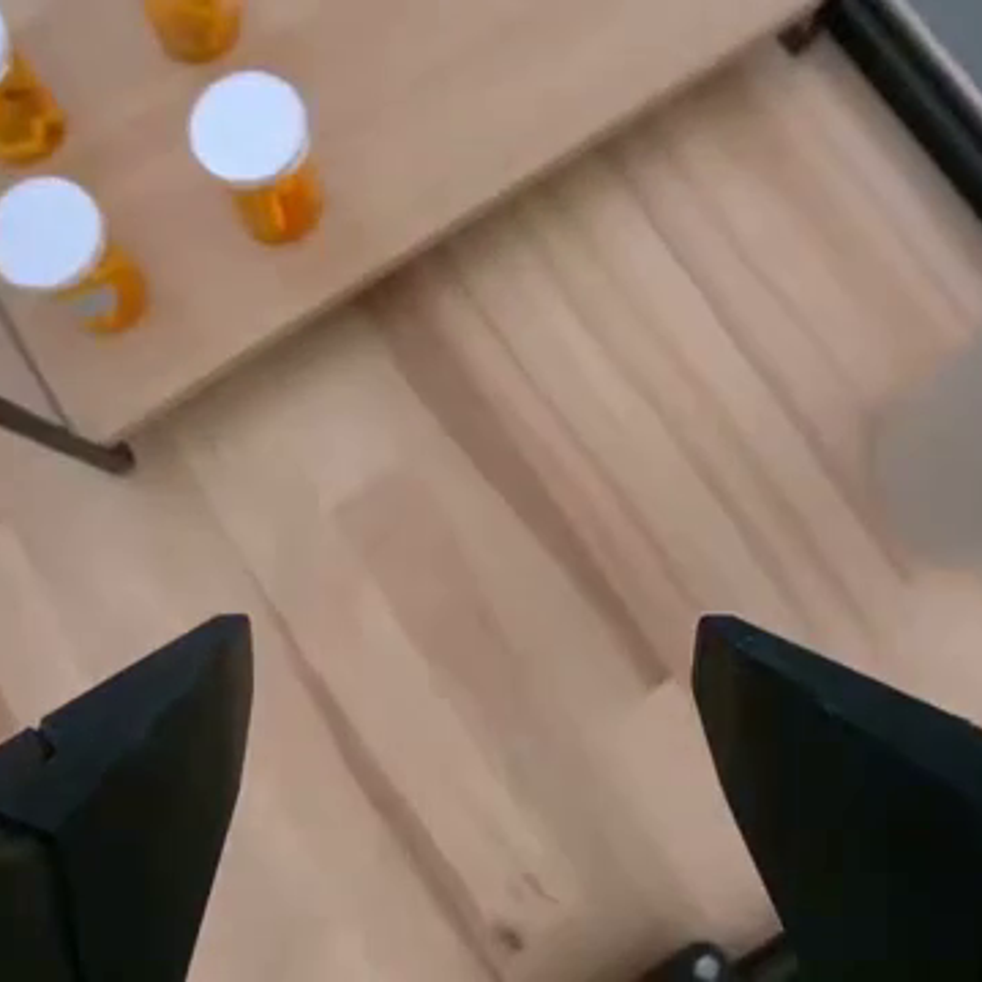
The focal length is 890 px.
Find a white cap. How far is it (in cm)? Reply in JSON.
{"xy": [252, 118], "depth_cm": 33.6}
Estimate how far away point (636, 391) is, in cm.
42.6
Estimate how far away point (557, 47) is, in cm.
40.5
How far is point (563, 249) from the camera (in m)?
0.437
